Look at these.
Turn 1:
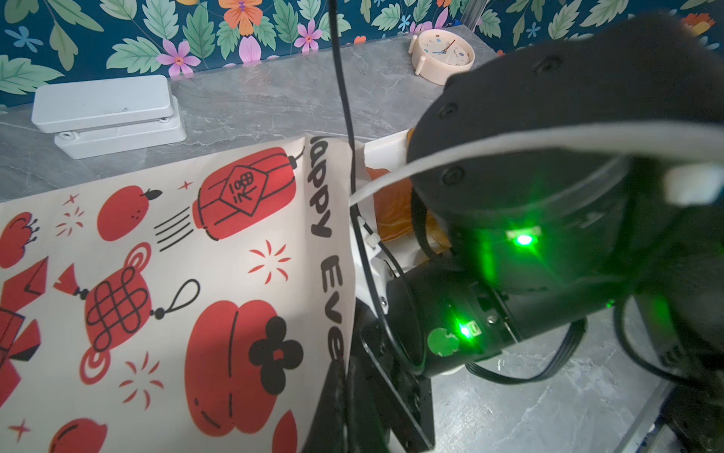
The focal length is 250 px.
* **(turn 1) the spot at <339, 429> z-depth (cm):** 6
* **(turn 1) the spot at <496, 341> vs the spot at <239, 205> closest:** spot at <496, 341>
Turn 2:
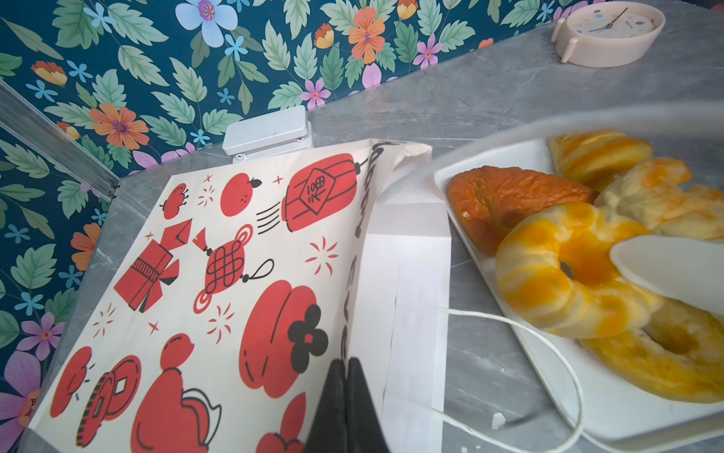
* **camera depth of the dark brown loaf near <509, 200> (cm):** 25
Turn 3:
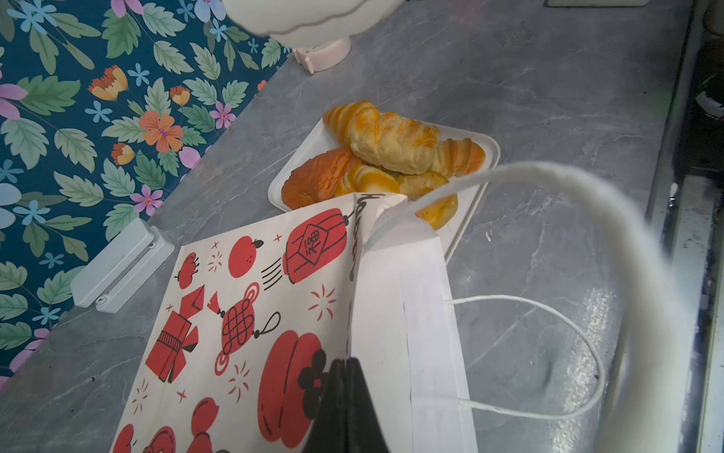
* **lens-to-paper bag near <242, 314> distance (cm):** 20
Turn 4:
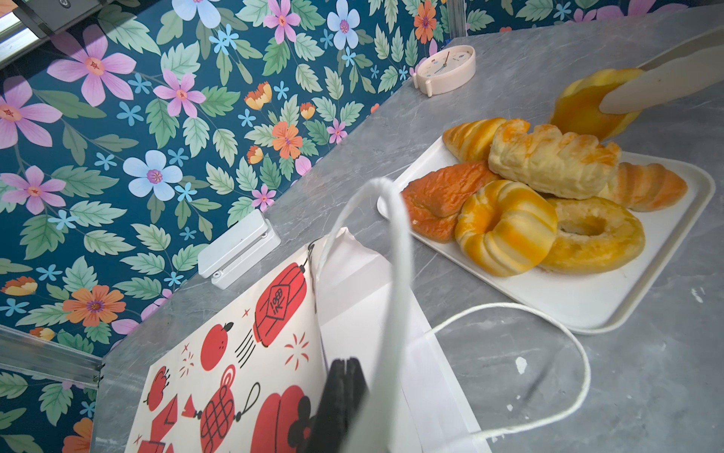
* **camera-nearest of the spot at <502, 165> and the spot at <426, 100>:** spot at <502, 165>
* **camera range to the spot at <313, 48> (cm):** 56
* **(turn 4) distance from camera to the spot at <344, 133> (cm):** 67
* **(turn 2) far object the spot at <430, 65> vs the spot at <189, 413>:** spot at <430, 65>
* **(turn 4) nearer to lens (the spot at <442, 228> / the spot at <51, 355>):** spot at <442, 228>
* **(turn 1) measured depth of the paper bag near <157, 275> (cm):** 16
